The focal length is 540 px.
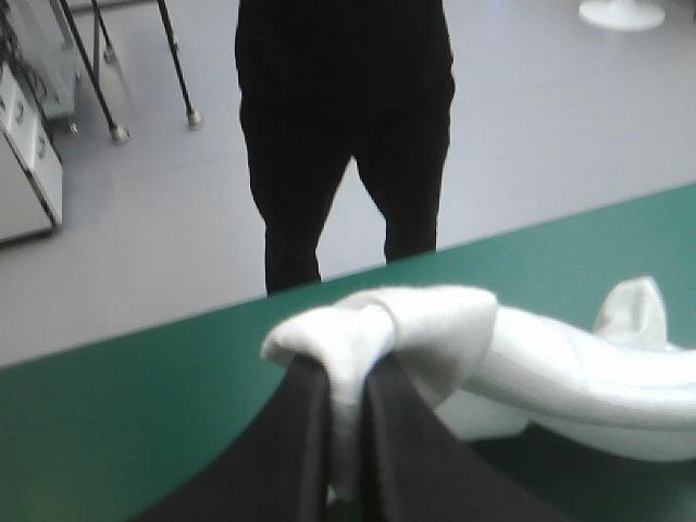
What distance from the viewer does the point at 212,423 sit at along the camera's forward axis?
22.11 inches

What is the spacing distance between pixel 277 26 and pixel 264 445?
79.0 centimetres

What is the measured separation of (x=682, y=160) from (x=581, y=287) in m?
1.786

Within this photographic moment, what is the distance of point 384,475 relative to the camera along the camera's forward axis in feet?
0.225

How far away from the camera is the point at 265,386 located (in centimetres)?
58.8

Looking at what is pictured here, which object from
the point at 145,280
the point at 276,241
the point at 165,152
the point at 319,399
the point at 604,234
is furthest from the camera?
the point at 165,152

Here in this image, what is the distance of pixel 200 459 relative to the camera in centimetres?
53.3

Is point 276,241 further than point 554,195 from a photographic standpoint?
No

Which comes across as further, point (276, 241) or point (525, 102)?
point (525, 102)

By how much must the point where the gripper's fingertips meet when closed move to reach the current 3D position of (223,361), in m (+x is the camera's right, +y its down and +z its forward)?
(-0.138, 0.114, 0.493)

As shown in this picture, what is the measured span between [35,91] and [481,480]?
292.6 cm

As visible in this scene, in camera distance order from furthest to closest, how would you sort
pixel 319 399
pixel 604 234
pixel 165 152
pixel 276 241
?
pixel 165 152 → pixel 276 241 → pixel 604 234 → pixel 319 399

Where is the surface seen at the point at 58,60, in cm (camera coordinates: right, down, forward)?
(-149.6, -91.5, 285.2)

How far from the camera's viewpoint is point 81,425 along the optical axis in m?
0.569

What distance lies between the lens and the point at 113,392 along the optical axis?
594mm

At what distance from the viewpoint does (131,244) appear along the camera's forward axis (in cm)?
205.0

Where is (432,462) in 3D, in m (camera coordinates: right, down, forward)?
(0.012, 0.030, 0.071)

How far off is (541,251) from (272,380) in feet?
1.283

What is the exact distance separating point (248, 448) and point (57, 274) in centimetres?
213.8

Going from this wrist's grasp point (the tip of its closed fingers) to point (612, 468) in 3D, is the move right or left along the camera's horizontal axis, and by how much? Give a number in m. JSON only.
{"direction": "right", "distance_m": 0.245}

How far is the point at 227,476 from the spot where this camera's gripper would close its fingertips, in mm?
55

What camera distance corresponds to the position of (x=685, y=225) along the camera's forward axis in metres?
0.744

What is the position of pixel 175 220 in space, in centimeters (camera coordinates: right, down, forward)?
(-66.5, -5.6, 213.5)

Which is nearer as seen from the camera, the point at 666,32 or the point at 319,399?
the point at 319,399

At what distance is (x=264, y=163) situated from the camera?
1.009 meters

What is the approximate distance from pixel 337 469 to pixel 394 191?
105.6 centimetres

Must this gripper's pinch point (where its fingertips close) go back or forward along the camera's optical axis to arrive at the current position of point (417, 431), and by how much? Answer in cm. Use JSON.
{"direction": "back", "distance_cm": 4.0}
